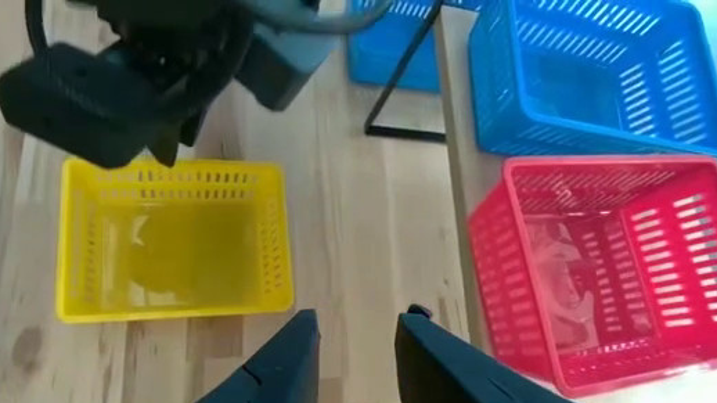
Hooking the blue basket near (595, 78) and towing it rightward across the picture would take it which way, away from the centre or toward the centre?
Away from the centre
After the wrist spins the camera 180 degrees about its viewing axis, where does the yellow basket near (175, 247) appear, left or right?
Right
